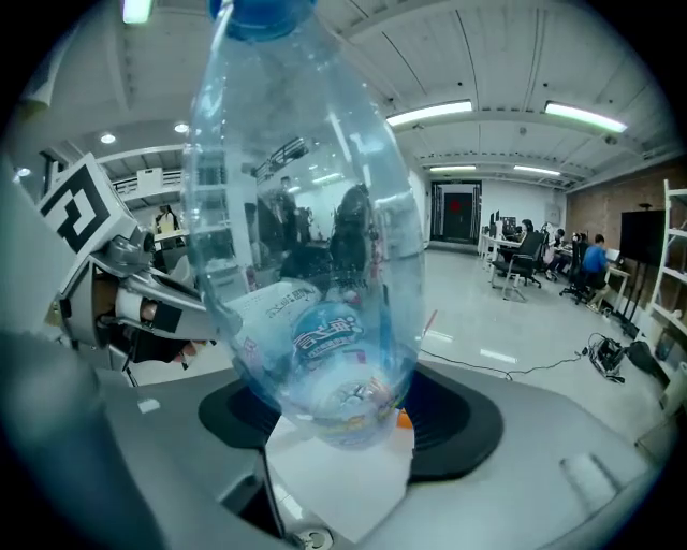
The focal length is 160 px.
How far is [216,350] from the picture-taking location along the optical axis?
1.133 meters

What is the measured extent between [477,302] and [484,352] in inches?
38.72

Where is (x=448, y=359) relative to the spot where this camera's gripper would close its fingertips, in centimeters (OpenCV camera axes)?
(76.4, 51.6, 88.0)

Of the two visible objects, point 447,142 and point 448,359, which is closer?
point 448,359

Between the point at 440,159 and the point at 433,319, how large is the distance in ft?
14.711

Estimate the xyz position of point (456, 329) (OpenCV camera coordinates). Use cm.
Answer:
(104.5, 44.9, 128.6)

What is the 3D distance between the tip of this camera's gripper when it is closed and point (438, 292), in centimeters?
234.6

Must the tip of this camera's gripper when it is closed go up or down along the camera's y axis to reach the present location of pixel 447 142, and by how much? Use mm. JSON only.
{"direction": "up", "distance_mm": 3179}

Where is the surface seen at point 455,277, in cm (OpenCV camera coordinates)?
(201.0, -4.9, 256.7)

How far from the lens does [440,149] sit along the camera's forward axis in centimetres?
304.9

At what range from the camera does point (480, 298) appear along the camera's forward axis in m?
1.801

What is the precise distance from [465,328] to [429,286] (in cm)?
105.4

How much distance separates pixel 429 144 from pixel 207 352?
17.343ft

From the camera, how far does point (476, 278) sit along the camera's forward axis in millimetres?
2456

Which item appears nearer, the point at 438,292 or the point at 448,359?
the point at 448,359

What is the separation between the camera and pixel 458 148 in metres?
2.795

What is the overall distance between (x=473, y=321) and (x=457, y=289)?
35.12 inches

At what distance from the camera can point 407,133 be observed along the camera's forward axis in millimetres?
2569

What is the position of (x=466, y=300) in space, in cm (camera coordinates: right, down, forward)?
(157.4, 25.3, 177.9)

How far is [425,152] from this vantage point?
10.815ft

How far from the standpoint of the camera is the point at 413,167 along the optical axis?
366.7 cm

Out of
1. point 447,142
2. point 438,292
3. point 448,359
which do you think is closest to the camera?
point 448,359

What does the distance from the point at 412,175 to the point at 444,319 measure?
393.2 centimetres

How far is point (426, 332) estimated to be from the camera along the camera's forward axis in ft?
4.284

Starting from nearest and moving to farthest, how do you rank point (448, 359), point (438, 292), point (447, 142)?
point (448, 359) < point (438, 292) < point (447, 142)
